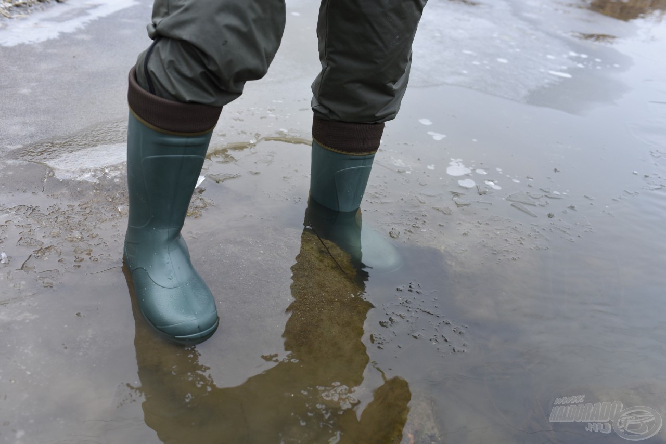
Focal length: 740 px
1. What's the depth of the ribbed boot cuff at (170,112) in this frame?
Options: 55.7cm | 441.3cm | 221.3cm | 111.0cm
111.0cm
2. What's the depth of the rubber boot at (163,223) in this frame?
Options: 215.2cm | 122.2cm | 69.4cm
122.2cm
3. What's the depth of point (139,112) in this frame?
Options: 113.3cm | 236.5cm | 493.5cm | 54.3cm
113.3cm
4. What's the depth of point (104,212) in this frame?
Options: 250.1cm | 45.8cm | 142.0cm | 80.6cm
142.0cm
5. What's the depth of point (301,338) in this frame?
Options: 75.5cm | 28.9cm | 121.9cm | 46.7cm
121.9cm
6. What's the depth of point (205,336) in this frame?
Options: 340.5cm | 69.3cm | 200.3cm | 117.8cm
117.8cm
